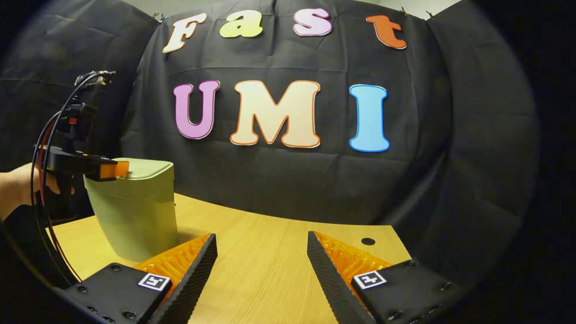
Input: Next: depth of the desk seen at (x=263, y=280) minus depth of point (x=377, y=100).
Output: About -266mm.
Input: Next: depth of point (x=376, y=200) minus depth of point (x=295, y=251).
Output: About 166mm.
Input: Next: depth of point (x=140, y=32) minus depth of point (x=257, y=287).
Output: About 227mm.
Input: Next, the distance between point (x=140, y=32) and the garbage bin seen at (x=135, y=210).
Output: About 1242mm.
